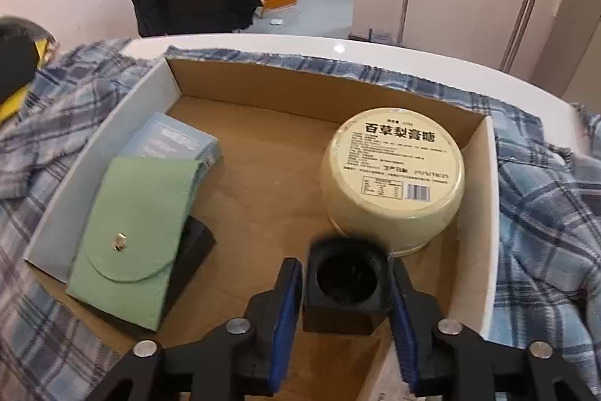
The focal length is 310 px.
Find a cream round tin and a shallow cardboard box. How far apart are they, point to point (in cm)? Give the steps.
Cream round tin: pixel (391, 178), depth ≈ 14.0 cm
Shallow cardboard box: pixel (102, 152), depth ≈ 16.8 cm
Offset in the image plane ≈ 18.5 cm
Depth offset = 16.8 - 14.0 = 2.8 cm
Distance = sqrt(offset in the image plane^2 + depth offset^2) = sqrt(18.5^2 + 2.8^2) = 18.7 cm
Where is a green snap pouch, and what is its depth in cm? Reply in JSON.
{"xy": [137, 237], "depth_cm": 13.9}
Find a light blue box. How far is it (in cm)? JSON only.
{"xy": [172, 141], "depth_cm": 18.3}
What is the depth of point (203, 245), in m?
0.16
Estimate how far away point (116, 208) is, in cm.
14.8
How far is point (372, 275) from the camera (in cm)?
10.7
